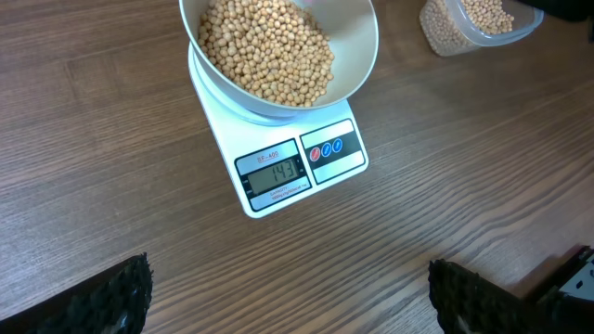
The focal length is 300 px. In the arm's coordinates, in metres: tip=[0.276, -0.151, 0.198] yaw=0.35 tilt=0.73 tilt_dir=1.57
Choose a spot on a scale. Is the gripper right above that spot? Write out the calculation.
Scale: pixel (223, 130)
Going straight down, the gripper lands at: (231, 246)
Offset right in the picture ≈ -0.016 m
Offset up in the picture ≈ 0.107 m
Picture right, in the arm's axes = (cos(yaw), sin(yaw)) = (cos(0.35), sin(0.35)) = (0.939, 0.343)
Picture up, in the arm's axes = (-sin(yaw), cos(yaw)) = (-0.343, 0.939)
Move = offset right × picture right + offset up × picture up = -0.016 × (0.939, 0.343) + 0.107 × (-0.343, 0.939) = (-0.052, 0.095) m
Goal = tip + move = (0.276, -0.151) + (-0.052, 0.095) = (0.224, -0.056) m
Distance to move = √((-0.052)² + 0.095²) = 0.108 m
Lined up (within 0.02 m)? 0.108 ≥ 0.02, so no
